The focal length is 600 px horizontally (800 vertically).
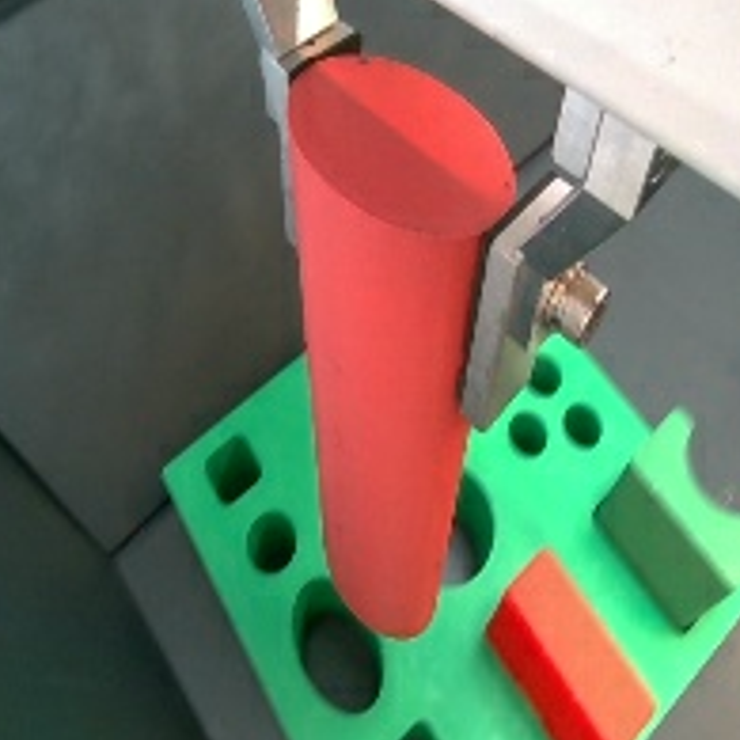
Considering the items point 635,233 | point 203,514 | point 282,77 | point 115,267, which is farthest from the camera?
point 635,233

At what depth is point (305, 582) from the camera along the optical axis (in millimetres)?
299

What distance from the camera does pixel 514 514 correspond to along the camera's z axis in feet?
1.029

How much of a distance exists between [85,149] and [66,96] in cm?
2.1

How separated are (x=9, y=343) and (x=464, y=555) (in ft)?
0.885

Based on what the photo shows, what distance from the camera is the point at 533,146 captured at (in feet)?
1.589

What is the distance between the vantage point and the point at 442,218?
11.5 centimetres

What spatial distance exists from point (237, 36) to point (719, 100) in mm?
338

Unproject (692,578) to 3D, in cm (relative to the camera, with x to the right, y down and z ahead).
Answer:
(14.7, 7.1, 26.7)

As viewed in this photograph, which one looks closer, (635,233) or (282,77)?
(282,77)

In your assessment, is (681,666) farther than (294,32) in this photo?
Yes

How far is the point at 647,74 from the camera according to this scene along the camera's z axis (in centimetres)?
7.3

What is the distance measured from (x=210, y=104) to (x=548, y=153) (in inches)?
10.90

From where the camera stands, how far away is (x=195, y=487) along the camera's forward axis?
320mm

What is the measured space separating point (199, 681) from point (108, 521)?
9.0 cm

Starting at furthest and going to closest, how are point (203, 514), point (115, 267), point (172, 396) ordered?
1. point (172, 396)
2. point (115, 267)
3. point (203, 514)

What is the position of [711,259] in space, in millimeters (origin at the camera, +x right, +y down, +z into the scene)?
(255, -61, 450)

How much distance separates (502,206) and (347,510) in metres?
0.091

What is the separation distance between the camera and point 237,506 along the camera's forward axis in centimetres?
31.5

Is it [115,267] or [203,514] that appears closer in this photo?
[203,514]

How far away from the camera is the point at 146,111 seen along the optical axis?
338 millimetres

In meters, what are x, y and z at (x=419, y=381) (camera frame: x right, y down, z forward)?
(0.011, 0.002, 0.138)

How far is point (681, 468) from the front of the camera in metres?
0.270
